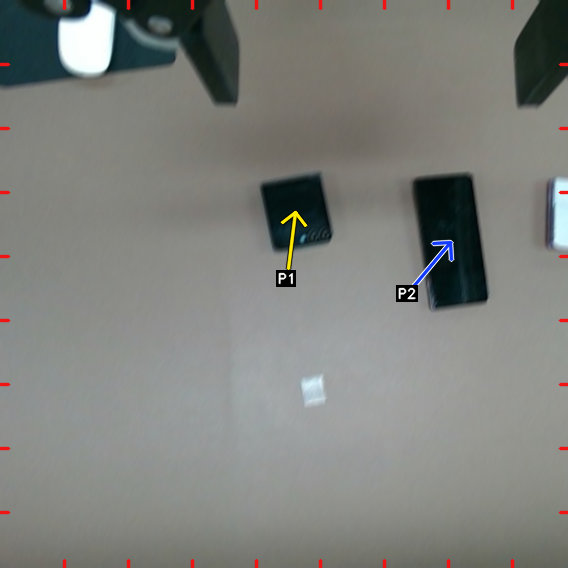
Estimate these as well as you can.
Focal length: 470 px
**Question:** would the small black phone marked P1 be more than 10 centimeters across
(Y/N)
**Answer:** N

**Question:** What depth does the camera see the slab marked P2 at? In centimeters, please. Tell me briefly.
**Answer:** The camera sees the slab marked P2 at a depth of 56.0 centimeters.

